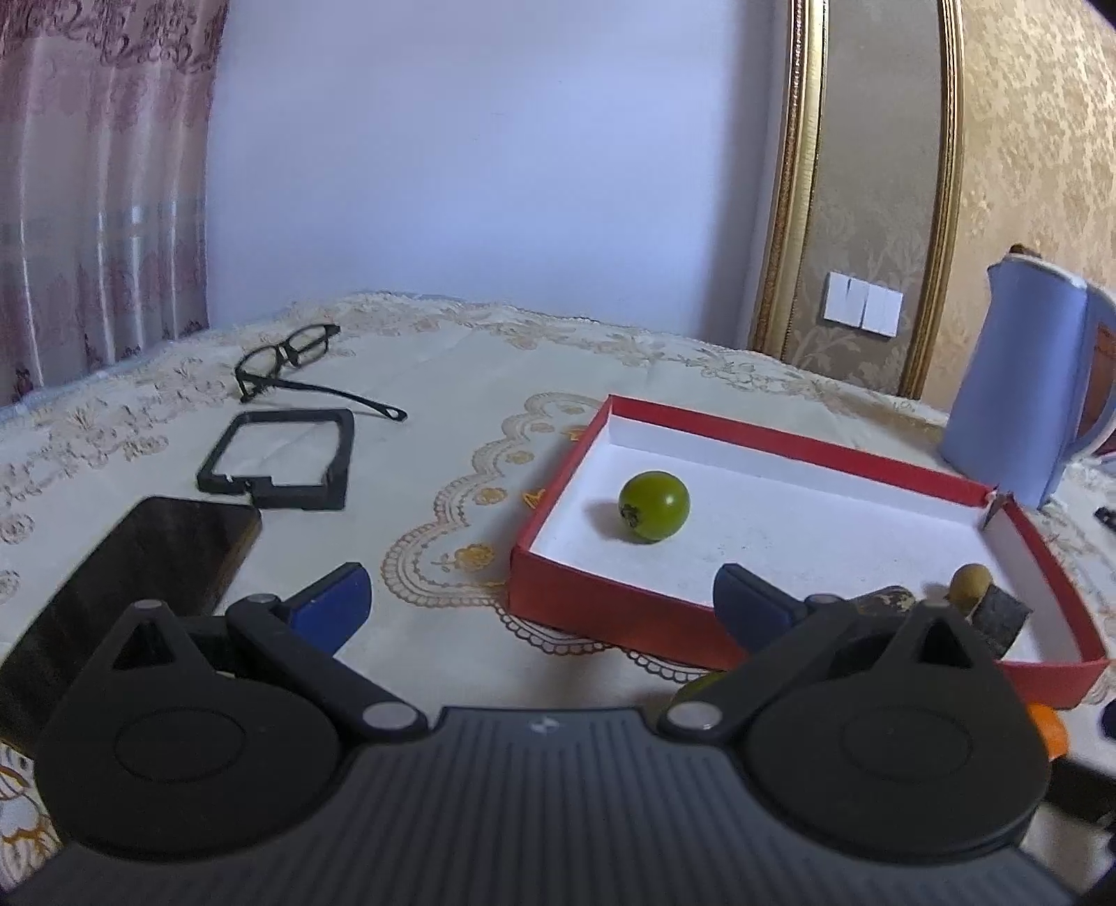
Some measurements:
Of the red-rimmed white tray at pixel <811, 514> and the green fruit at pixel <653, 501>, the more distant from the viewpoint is the red-rimmed white tray.
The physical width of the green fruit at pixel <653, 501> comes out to 3.4 centimeters.
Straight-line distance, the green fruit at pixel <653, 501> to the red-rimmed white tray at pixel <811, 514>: 12.4 centimeters.
